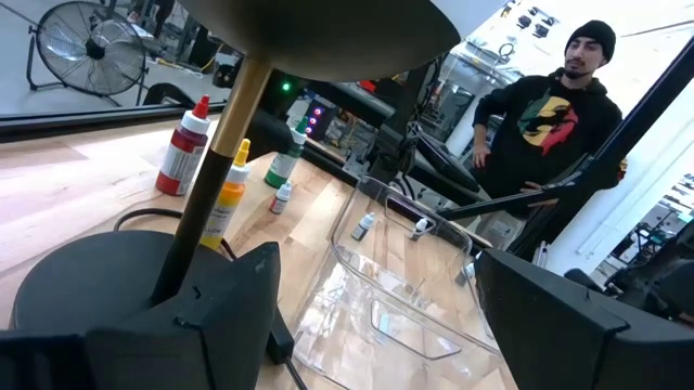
### If you stretched a string from the point at (194, 50) straight to the point at (672, 93), how long would it be? (Unit: centimeters) Leave out the unit.
313.9

### Which of the point at (672, 93) and the point at (71, 209) is the camera farther from?
point at (672, 93)

### How much further away from here is the point at (672, 116) than the point at (191, 116)? (Unit: centimeters) Leave out the unit.
188.1

### How far apart, point to point, are the point at (249, 364) and the point at (191, 116)? (Unit: centimeters) Leave out the unit.
35.9

### please estimate depth for the point at (194, 50)
(Unit: centimeters) Leave out the unit.
291.5

### Does the gap between the lens and the point at (249, 364) exceed 6.2 centimetres? Write 1 for yes and 0 for no.
1

### How far away from the viewer does the point at (255, 346) sit? (Unit: centimeters) Leave out the unit.
8.5

